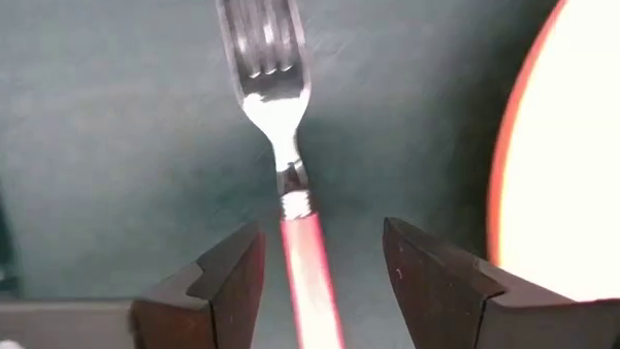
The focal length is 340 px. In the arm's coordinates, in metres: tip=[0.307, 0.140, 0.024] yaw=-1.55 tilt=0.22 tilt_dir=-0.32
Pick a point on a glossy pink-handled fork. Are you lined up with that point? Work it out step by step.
Glossy pink-handled fork: at (282, 152)
Where the gripper would land: (316, 217)
Error right in the image ≈ -0.013 m
Error up in the image ≈ 0.024 m
Image right, in the arm's axes = (cos(yaw), sin(yaw)) = (cos(-1.55), sin(-1.55)) = (0.021, -1.000)
Image up, in the arm's axes = (-sin(yaw), cos(yaw)) = (1.000, 0.021)
Move = error right × image right + error up × image up = -0.013 × (0.021, -1.000) + 0.024 × (1.000, 0.021) = (0.024, 0.014) m
New position = tip + move = (0.307, 0.140) + (0.024, 0.014) = (0.331, 0.154) m
Distance to move = √(0.024² + 0.014²) = 0.028 m
Lined up (within 0.02 m)? 0.028 ≥ 0.02, so no
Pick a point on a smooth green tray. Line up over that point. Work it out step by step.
Smooth green tray: at (105, 140)
Where the gripper would land: (316, 217)
Error right in the image ≈ -0.082 m
Error up in the image ≈ 0.029 m
Image right, in the arm's axes = (cos(yaw), sin(yaw)) = (cos(-1.55), sin(-1.55)) = (0.021, -1.000)
Image up, in the arm's axes = (-sin(yaw), cos(yaw)) = (1.000, 0.021)
Move = error right × image right + error up × image up = -0.082 × (0.021, -1.000) + 0.029 × (1.000, 0.021) = (0.027, 0.083) m
New position = tip + move = (0.307, 0.140) + (0.027, 0.083) = (0.334, 0.223) m
Distance to move = √(0.027² + 0.083²) = 0.087 m
Lined up before moving (within 0.02 m)? 0.087 ≥ 0.02, so no
